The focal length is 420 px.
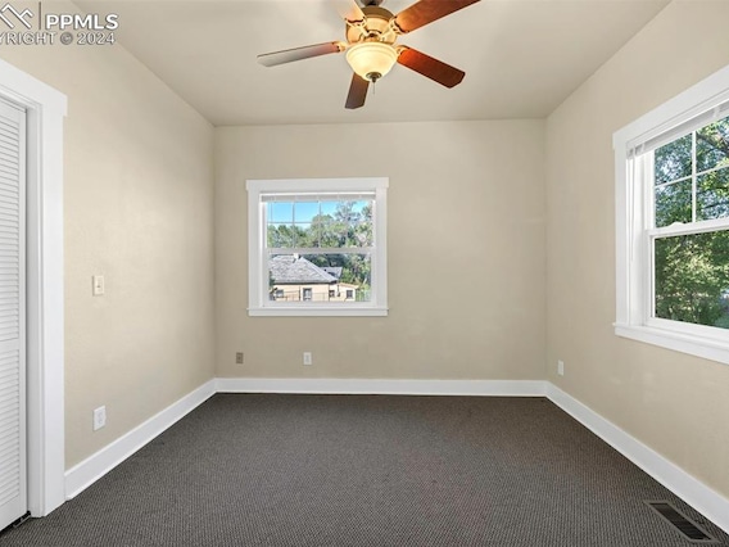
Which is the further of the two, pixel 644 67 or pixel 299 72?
pixel 299 72

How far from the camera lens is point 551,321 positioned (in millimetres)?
3907

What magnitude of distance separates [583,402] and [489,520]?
5.57 feet

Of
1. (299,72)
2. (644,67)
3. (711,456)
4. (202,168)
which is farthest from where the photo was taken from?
(202,168)

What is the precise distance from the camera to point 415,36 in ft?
8.47

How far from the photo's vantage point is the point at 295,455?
2.77 meters

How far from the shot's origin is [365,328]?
4137 mm

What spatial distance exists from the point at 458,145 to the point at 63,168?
3144 millimetres

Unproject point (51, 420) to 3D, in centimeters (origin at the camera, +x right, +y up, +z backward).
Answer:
(-157, -74, -214)

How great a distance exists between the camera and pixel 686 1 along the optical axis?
85.0 inches

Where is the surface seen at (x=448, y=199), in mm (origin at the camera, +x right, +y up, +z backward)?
(811, 710, -4059)

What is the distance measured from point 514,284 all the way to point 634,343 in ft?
4.76

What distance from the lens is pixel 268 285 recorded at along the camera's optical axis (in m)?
4.28

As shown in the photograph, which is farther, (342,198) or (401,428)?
(342,198)

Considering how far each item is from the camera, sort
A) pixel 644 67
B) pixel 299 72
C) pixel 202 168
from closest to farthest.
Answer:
pixel 644 67, pixel 299 72, pixel 202 168

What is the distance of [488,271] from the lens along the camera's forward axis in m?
4.04

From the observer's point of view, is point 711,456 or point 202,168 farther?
point 202,168

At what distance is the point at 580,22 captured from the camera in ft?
8.03

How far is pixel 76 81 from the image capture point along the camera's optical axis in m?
2.34

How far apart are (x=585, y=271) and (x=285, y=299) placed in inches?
107

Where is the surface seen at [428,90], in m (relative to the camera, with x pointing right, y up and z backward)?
(0.51, 1.45, -3.35)

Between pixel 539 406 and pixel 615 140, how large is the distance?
2243 mm

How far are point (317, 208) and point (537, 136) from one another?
2215 mm
